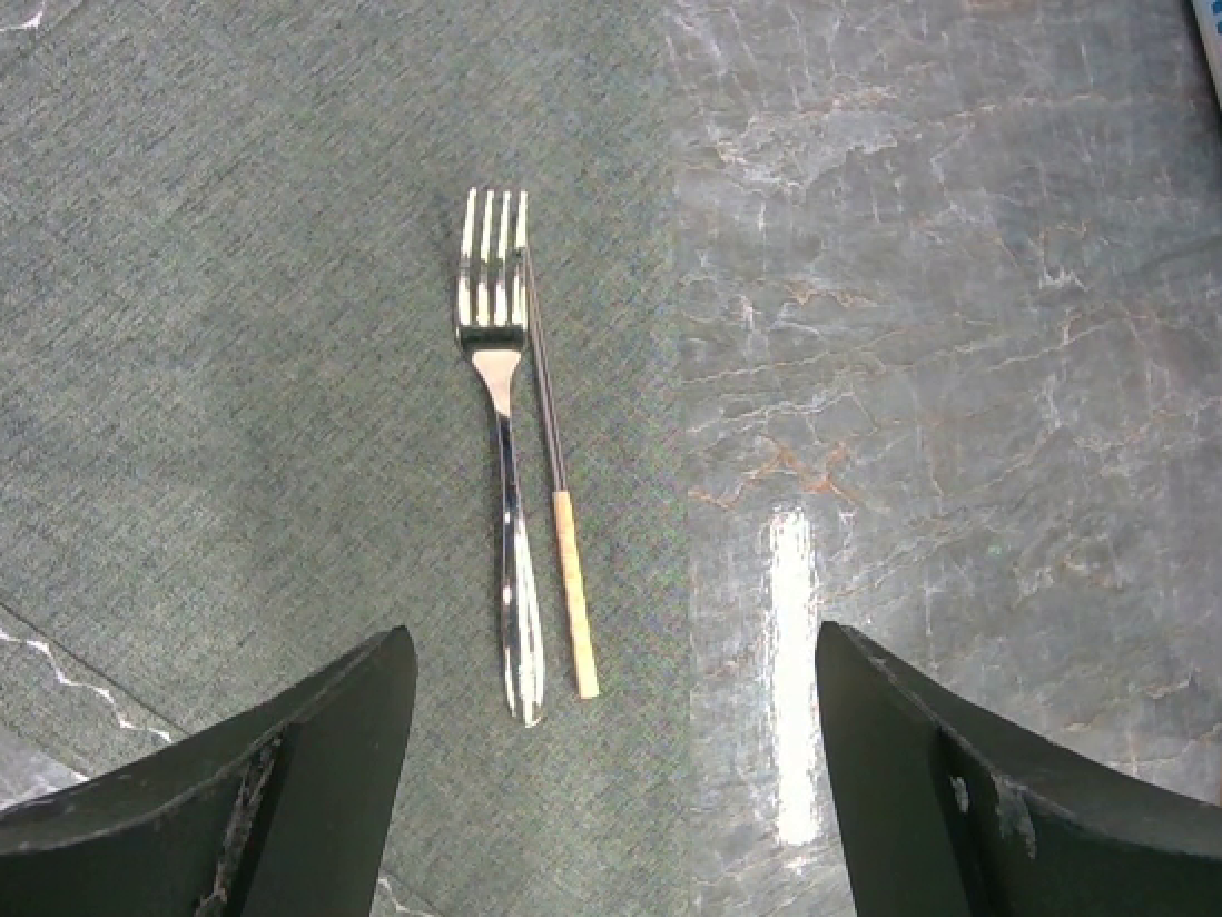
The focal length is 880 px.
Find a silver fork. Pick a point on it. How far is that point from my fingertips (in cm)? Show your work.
Where the fingertips would meet: at (612, 647), depth ≈ 14.9 cm
Silver fork: at (493, 272), depth ≈ 32.1 cm
Forward = object depth - fingertip depth = 32.1 - 14.9 = 17.2 cm
Right of the fingertips ≈ -4.6 cm
Down from the fingertips ≈ -11.6 cm
Straight-line distance = sqrt(forward^2 + right^2 + down^2) = sqrt(17.2^2 + (-4.6)^2 + (-11.6)^2) = 21.2 cm
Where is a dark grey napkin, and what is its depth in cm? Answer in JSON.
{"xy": [196, 424], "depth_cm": 28.4}
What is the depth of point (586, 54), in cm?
33.5
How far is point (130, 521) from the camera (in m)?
0.28
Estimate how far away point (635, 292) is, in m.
0.35
